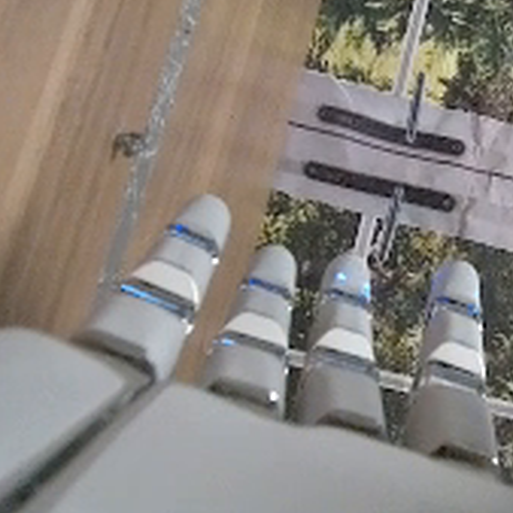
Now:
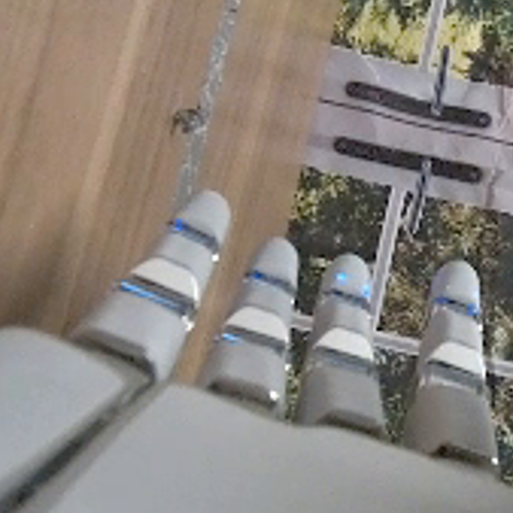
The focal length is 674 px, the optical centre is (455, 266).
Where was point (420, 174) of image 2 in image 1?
[392, 201]
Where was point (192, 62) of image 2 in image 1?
[138, 83]
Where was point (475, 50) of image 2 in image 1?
[450, 77]
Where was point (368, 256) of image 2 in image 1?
hidden
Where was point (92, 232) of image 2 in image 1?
[14, 260]
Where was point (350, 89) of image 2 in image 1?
[322, 113]
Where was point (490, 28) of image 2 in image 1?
[466, 56]
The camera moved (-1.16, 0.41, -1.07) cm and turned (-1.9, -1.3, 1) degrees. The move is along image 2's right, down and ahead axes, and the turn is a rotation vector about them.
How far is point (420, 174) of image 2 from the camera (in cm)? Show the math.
Match in image 1: (392, 201)
Lens distortion: small, but non-square pixels can throw off triangulation
Estimated depth ≈ 56.5 cm
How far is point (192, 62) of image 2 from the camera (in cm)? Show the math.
Match in image 1: (138, 83)
Lens distortion: small, but non-square pixels can throw off triangulation
Estimated depth ≈ 26.2 cm
